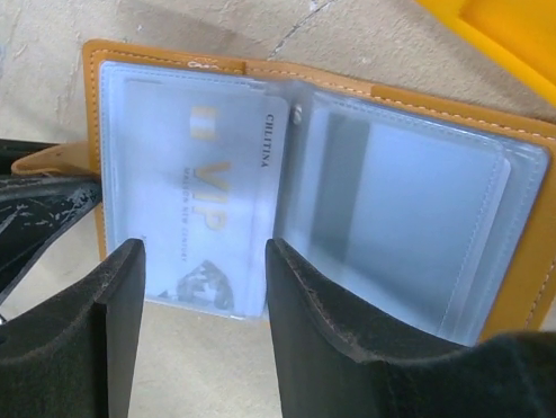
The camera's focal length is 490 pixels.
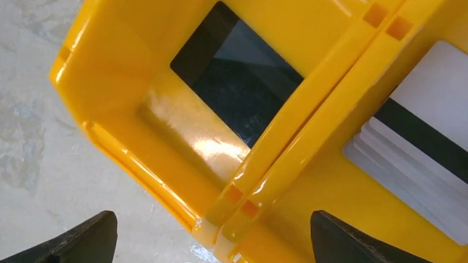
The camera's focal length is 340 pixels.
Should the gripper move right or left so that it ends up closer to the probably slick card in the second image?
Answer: Right
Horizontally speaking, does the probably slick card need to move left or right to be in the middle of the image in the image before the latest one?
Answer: Right
